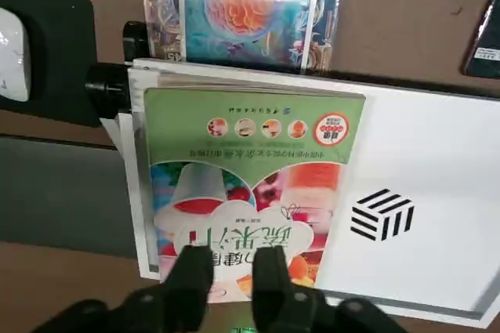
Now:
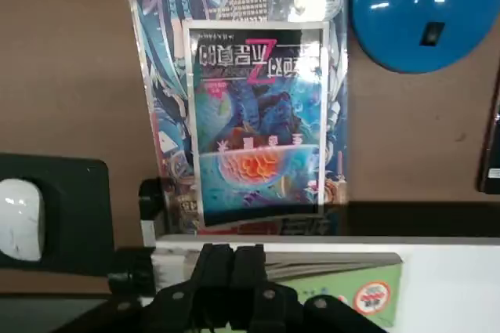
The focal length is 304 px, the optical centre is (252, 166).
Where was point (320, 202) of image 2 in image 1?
[303, 65]
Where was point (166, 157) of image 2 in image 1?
[153, 0]
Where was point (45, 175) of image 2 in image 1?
[28, 8]
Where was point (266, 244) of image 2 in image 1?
[238, 71]
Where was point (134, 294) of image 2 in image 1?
[110, 105]
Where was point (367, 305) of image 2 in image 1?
[325, 136]
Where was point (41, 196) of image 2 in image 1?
[24, 29]
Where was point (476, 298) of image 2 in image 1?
[427, 149]
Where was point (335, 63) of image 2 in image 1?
out of view
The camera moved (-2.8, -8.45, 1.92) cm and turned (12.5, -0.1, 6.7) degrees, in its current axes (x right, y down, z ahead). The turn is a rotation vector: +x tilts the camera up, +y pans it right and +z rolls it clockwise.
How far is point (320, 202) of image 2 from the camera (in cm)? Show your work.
Same point in image 1: (303, 65)
Lens distortion: small
With the camera's turn undone = (303, 65) rotated by (-12.5, 0.1, -6.7) degrees = (293, 130)
Parallax in y = 130 - 202 = -72 px
Pixels from centre = 130 - 166 = -36 px
Depth = (focal length * move down - pixels from centre * move ahead) / parallax = (304 * (-8.45) - (-36) * 1.92) / (-72) = (-2568.8 - (-69.12)) / (-72) = -2499.68 / (-72) = 34.7 cm
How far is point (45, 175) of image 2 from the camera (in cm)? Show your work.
Same point in image 1: (28, 8)
Lens distortion: small
With the camera's turn undone = (28, 8) rotated by (-12.5, 0.1, -6.7) degrees = (33, 109)
Parallax in y = 109 - 175 = -66 px
Pixels from centre = 109 - 166 = -57 px
Depth = (focal length * move down - pixels from centre * move ahead) / parallax = (304 * (-8.45) - (-57) * 1.92) / (-66) = (-2568.8 - (-109.44)) / (-66) = -2459.36 / (-66) = 37.3 cm
